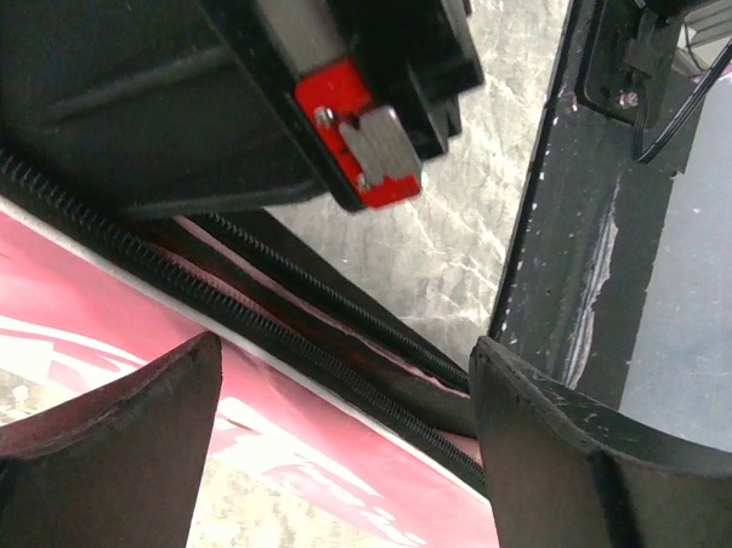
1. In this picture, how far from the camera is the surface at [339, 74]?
Roughly 57 millimeters.
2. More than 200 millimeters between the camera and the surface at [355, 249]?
Yes.
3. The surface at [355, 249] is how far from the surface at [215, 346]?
Roughly 178 millimeters.
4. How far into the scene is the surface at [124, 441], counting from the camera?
Roughly 88 millimeters.
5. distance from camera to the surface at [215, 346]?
Roughly 139 millimeters.
